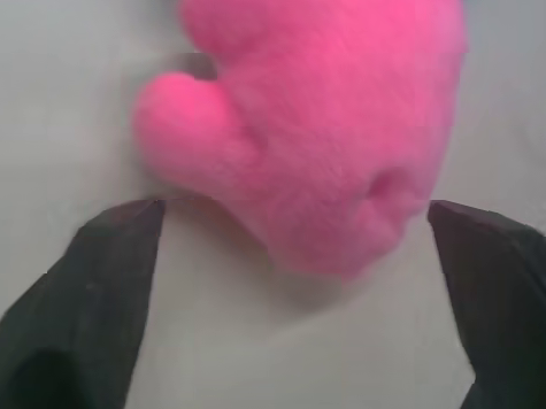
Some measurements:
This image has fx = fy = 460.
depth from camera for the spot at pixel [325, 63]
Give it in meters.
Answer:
0.096
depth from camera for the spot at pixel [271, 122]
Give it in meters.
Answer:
0.100
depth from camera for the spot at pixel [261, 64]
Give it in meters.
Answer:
0.102
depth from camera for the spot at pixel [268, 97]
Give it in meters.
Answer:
0.101
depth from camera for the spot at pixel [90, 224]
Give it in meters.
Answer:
0.078
